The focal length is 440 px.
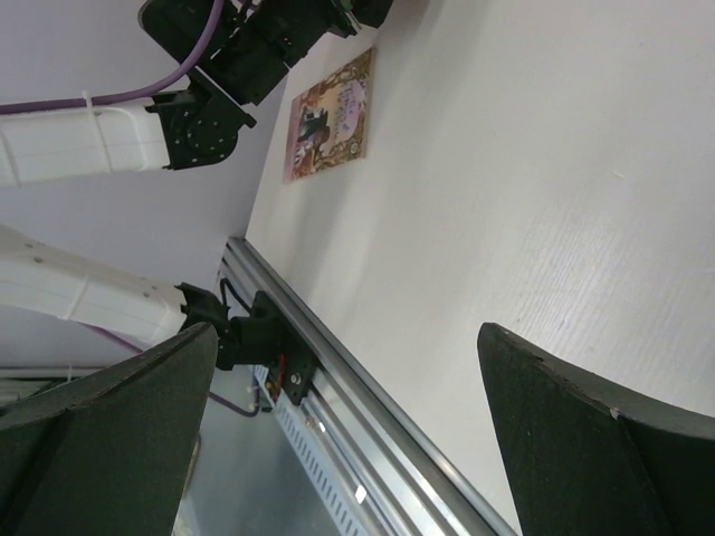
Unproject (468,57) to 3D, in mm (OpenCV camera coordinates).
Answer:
(96, -184, 374)

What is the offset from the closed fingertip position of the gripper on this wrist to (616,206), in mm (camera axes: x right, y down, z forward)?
(159, -59, 111)

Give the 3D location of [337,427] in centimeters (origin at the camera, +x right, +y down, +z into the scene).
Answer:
(-2.1, 16.6, 46.6)

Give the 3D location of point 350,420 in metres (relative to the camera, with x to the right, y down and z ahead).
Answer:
(-0.007, 0.153, 0.449)

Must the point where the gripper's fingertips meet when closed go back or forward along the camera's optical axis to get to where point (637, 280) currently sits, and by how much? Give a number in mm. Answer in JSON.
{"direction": "forward", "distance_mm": 96}

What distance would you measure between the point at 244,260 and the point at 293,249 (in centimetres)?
16.4

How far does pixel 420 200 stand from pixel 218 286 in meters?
0.546

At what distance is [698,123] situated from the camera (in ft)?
0.755

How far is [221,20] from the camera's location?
14.12 inches

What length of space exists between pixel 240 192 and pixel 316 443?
19.47 inches

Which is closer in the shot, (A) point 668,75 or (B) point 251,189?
(A) point 668,75

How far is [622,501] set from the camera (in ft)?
0.229

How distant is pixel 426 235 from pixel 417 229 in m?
0.014

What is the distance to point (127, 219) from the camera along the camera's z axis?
0.736 meters

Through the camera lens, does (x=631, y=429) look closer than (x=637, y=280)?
Yes

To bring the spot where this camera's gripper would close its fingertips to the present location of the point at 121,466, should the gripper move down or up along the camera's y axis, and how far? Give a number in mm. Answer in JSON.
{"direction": "down", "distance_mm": 19}

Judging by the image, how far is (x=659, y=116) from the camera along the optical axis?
24.5 centimetres

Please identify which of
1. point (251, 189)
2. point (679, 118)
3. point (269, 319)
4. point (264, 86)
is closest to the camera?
point (679, 118)

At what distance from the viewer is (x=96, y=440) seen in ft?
0.260

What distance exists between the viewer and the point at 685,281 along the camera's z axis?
22.7 centimetres

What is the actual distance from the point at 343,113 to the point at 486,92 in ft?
0.712

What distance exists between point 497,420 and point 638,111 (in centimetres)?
22.5

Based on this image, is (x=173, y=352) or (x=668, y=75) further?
(x=668, y=75)

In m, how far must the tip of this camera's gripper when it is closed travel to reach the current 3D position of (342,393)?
0.336

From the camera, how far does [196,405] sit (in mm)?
129

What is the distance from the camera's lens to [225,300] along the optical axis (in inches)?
29.94

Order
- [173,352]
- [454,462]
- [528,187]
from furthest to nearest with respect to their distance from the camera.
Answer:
[454,462] > [528,187] > [173,352]
